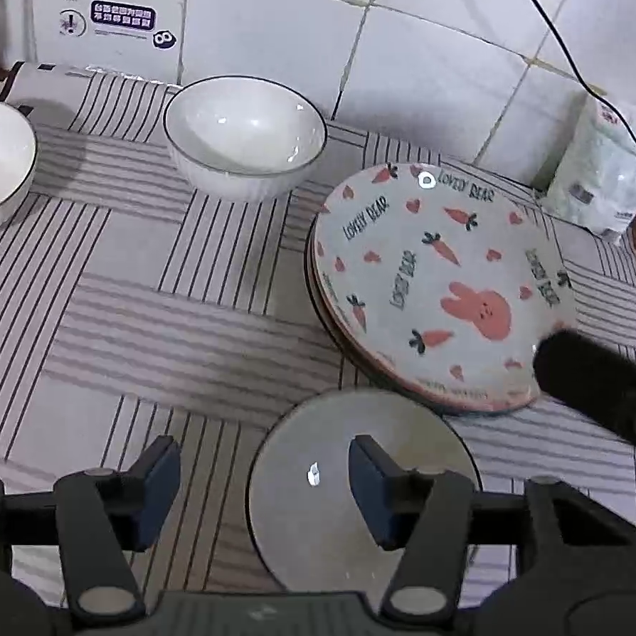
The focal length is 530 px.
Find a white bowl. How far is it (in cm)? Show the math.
Pixel: (242, 139)
Endpoints: (167, 138), (326, 138)
Apparent span = 326 - 167 = 159 px
True span ~ 11.4 cm
Distance from the camera = focal length * true span / apparent span = 530 * 11.4 / 159 = 38.0 cm
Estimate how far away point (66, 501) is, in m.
0.09
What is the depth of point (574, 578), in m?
0.06
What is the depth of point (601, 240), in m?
0.46
